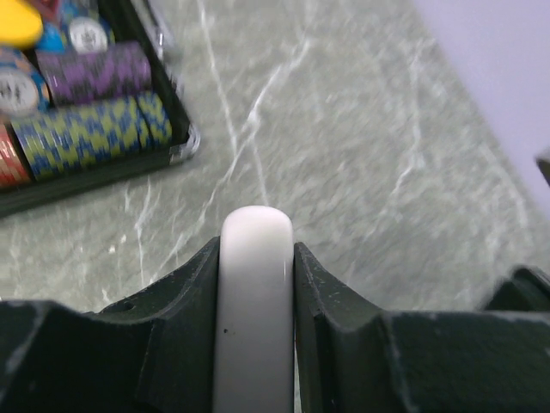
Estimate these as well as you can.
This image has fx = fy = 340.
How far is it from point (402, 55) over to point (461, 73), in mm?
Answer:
123 millimetres.
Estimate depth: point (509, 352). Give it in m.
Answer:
0.032 metres.
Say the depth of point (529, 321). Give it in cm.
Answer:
3.3 centimetres.
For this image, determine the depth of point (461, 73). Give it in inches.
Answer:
20.4 inches.
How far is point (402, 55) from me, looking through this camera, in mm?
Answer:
468 millimetres.
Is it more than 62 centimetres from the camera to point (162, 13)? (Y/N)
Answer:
N.
